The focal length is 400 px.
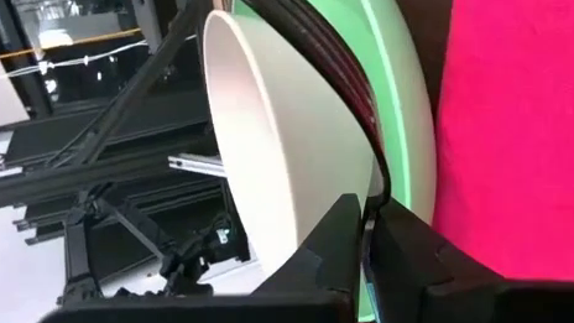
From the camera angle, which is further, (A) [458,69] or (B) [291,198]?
(B) [291,198]

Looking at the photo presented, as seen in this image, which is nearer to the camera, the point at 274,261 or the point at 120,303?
the point at 120,303

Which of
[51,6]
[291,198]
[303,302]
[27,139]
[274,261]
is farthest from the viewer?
[51,6]

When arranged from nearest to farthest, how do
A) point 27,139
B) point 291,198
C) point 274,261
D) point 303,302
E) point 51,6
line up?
1. point 303,302
2. point 291,198
3. point 274,261
4. point 27,139
5. point 51,6

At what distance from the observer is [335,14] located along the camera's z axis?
0.23 m

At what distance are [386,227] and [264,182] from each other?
0.816 feet

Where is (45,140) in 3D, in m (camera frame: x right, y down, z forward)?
(-1.519, -0.138, 2.654)

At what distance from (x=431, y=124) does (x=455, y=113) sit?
0.036 ft

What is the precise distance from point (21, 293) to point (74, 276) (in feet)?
8.08

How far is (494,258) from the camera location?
6.28 inches

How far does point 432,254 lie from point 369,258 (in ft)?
0.08

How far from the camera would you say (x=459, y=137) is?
16.0cm

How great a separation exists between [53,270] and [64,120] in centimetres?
100.5

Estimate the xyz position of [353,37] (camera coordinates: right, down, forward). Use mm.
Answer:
(38, -70, 221)

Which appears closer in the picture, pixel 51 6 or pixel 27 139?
pixel 27 139

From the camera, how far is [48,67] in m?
3.19

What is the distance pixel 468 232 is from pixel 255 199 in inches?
7.23

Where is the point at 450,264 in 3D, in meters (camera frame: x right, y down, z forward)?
(0.027, 0.017, 0.064)

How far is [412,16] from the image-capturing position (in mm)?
179

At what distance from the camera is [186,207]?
115.26 inches

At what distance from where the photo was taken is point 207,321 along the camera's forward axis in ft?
0.12

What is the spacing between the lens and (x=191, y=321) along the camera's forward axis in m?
0.04

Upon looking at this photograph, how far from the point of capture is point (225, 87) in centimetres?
30.4
